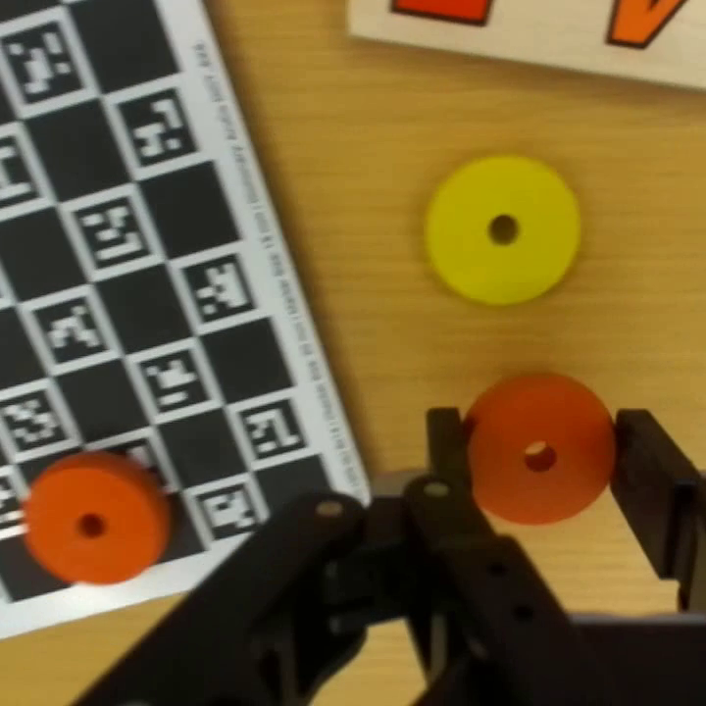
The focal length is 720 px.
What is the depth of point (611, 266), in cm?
18.5
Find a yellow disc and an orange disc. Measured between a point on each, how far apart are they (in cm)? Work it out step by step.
Yellow disc: pixel (501, 219), depth ~ 17.5 cm
Orange disc: pixel (96, 508), depth ~ 18.8 cm
Gap across the image ~ 12.7 cm
Depth gap = 18.8 - 17.5 = 1.3 cm
Straight-line distance = sqrt(gap across the image**2 + depth gap**2) = sqrt(12.7**2 + 1.3**2) = 12.8 cm
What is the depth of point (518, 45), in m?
0.158
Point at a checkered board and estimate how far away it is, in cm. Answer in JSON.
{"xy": [43, 310], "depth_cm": 18.1}
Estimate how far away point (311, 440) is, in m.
0.194
